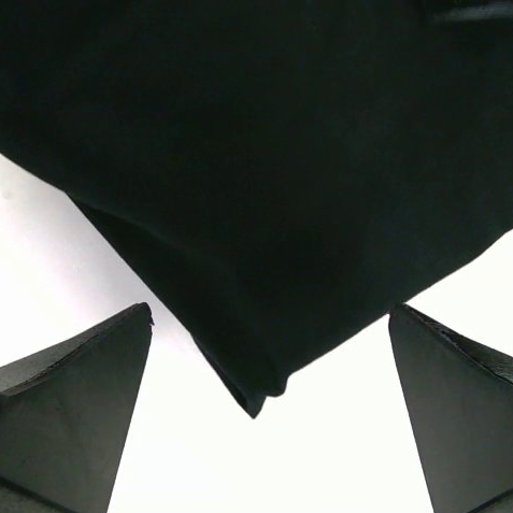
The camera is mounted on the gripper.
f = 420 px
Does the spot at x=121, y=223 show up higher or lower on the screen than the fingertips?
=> Higher
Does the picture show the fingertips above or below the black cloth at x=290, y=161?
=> Below
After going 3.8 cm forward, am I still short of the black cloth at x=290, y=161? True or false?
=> True
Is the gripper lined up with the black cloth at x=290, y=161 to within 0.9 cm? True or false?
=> False
